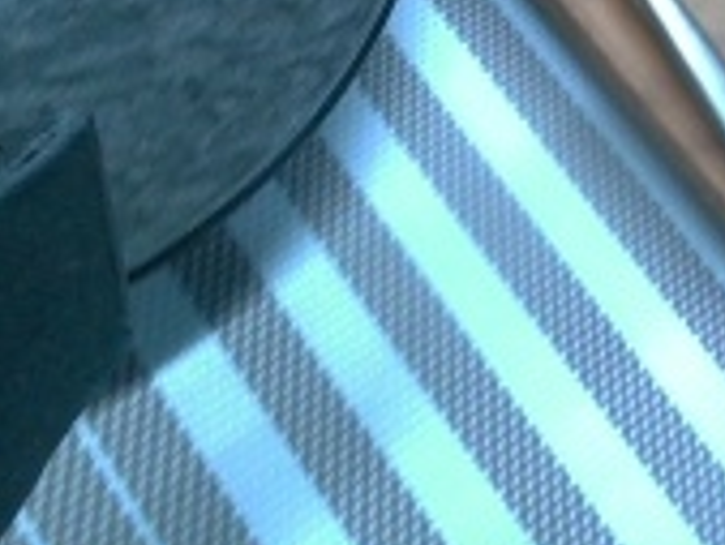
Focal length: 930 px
- the point at (130, 49) camera depth (centimetres): 15.5
- viewer distance to the point at (225, 285) (centimetres): 15.8
- closer to viewer the point at (15, 409) vs the point at (375, 92): point at (15, 409)
- estimated depth of the point at (589, 457) (centimetres): 15.0
- lens-to-point at (135, 57) distance (centimetres): 15.4
- the point at (474, 190) camera depth (centimetres): 16.6
